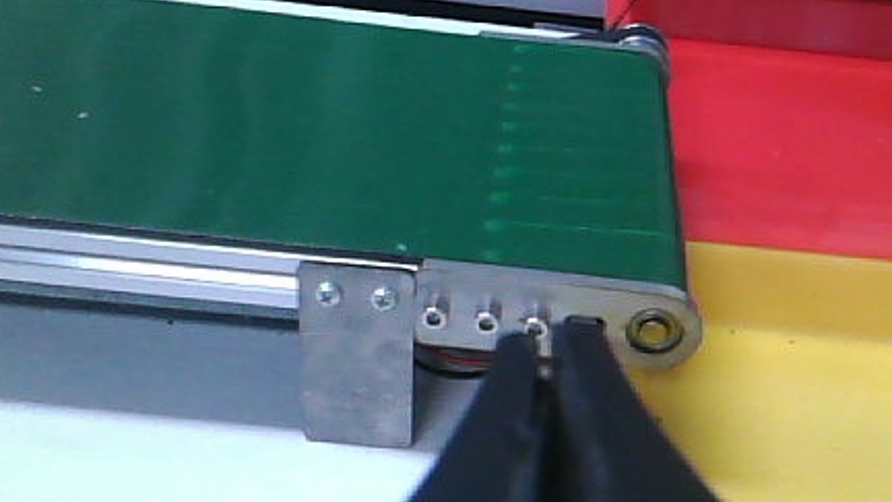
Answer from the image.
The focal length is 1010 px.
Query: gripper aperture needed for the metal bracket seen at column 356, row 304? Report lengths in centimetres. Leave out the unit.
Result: 3.2
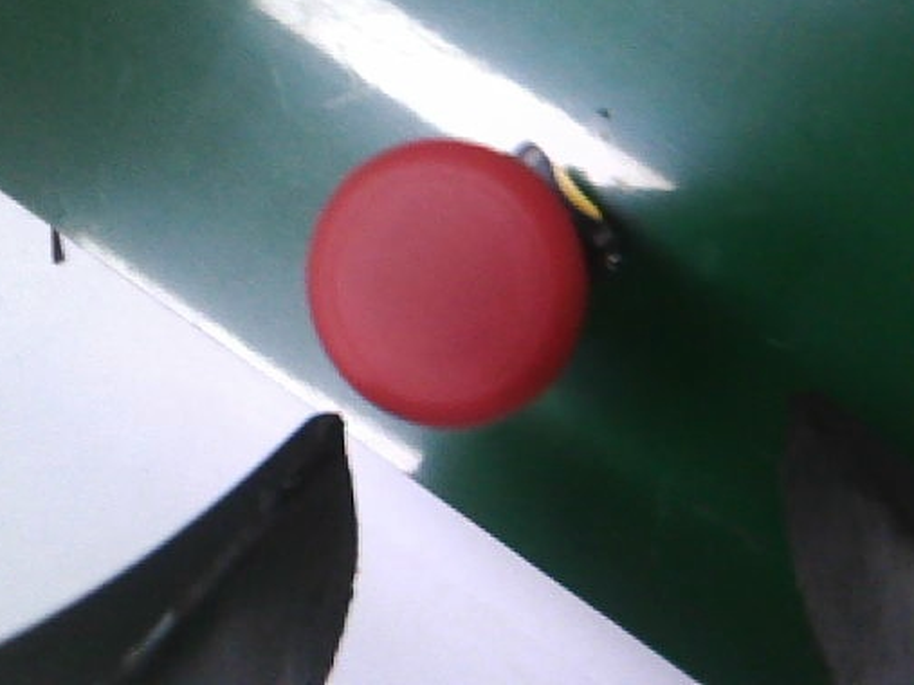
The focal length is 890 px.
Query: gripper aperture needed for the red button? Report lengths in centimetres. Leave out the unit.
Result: 3.6
